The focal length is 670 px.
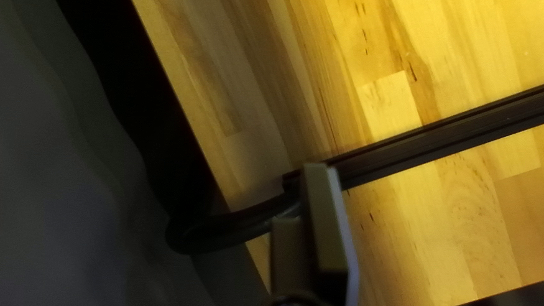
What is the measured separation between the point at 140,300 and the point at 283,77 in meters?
0.22

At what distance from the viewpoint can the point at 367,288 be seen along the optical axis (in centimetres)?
52.5

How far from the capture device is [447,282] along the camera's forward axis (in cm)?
52.0

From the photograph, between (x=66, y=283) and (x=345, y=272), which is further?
(x=66, y=283)

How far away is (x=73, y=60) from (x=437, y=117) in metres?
0.30

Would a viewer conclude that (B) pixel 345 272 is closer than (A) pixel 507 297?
Yes

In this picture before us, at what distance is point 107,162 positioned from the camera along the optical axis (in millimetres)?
553

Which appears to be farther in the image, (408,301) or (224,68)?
(408,301)

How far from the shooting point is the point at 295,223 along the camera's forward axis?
0.13 meters

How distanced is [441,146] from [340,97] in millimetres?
79

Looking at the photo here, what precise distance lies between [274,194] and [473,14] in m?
0.19

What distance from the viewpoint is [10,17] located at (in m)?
0.50

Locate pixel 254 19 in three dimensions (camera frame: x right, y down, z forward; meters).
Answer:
(-0.012, -0.089, 0.450)

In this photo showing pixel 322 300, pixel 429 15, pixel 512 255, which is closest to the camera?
pixel 322 300

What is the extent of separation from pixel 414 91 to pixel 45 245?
0.918 feet

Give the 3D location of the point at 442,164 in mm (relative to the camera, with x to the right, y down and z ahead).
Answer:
(123, 9, 484)

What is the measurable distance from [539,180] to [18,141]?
37.6cm

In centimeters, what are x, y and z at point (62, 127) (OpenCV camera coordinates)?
(-16.5, -2.0, 51.7)

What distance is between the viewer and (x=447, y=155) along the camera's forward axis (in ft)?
1.55

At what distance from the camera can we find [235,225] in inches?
19.21

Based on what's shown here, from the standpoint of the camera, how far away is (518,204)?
0.49 m

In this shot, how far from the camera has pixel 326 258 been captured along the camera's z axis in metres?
0.11

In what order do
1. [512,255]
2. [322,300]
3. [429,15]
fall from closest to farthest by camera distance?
[322,300] → [429,15] → [512,255]
